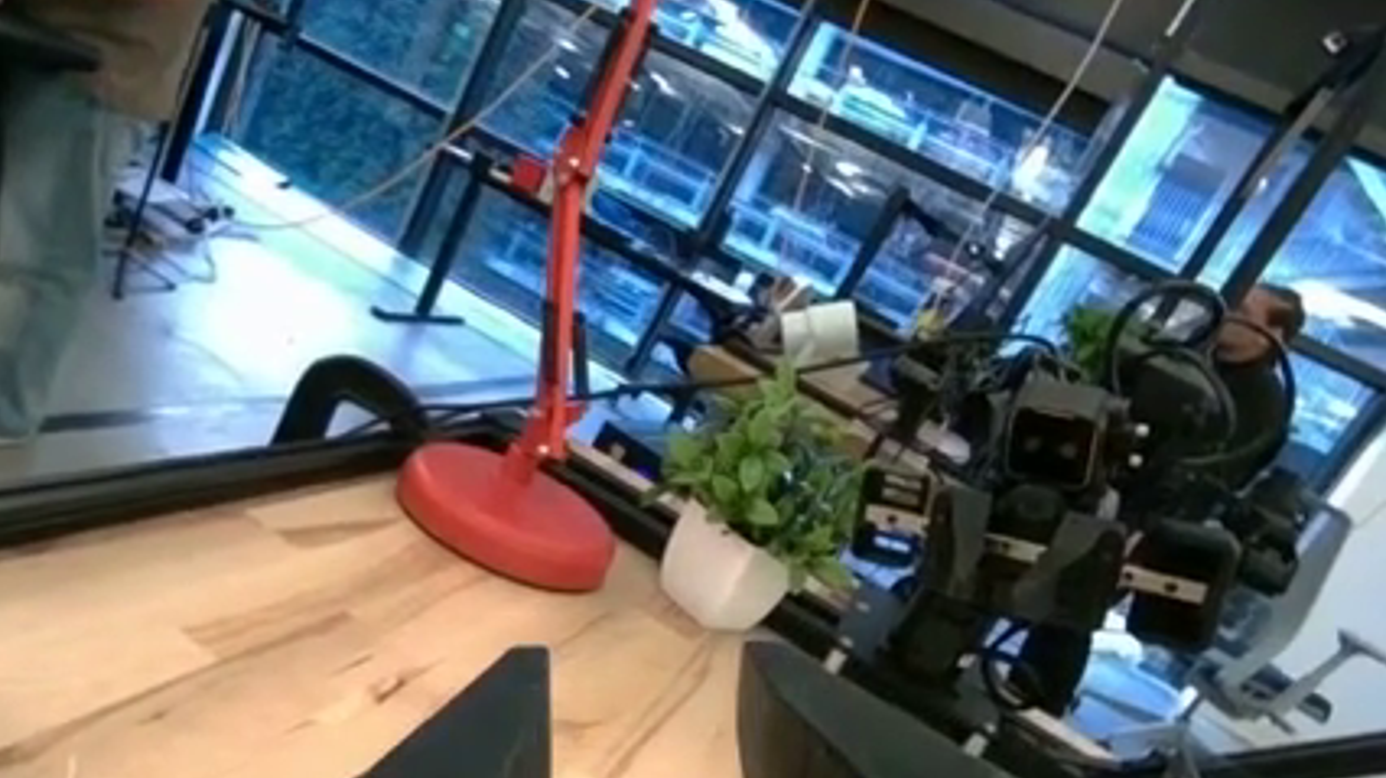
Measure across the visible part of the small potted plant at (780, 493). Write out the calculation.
True size ≈ 13.9 cm
Edges: (664, 552), (853, 457)
Size in the image = √((853 − 664)² + (552 − 457)²) = 212 px
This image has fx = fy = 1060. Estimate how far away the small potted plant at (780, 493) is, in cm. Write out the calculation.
Depth = focal length × true size ÷ size in the image = 1060 × 13.9 ÷ 212 = 69.5 cm
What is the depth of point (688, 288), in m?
4.634
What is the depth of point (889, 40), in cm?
428.7
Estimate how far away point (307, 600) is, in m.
0.501
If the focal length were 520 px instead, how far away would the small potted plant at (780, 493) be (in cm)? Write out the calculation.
Depth = focal length × true size ÷ size in the image = 520 × 13.9 ÷ 212 = 34.1 cm
